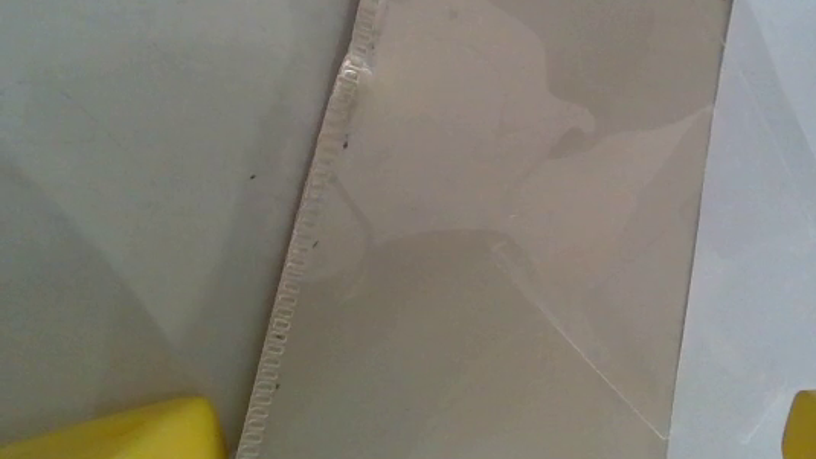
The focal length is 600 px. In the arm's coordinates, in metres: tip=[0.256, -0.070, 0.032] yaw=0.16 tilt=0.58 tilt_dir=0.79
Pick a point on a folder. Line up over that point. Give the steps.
Folder: at (458, 293)
Spot straight below the gripper: (453, 382)
Gap right in the image ≈ 0.001 m
Gap up in the image ≈ 0.016 m
Image right, in the arm's axes = (cos(yaw), sin(yaw)) = (cos(0.16), sin(0.16)) = (0.987, 0.159)
Image up, in the arm's axes = (-sin(yaw), cos(yaw)) = (-0.159, 0.987)
Move = gap right * image right + gap up * image up = 0.001 * (0.987, 0.159) + 0.016 * (-0.159, 0.987) = (-0.002, 0.016) m
Goal = tip + move = (0.256, -0.070) + (-0.002, 0.016) = (0.254, -0.054) m
Length of the move = sqrt((-0.002)^2 + 0.016^2) = 0.016 m
Lined up before moving (within 0.02 m)? 0.016 < 0.02, so yes
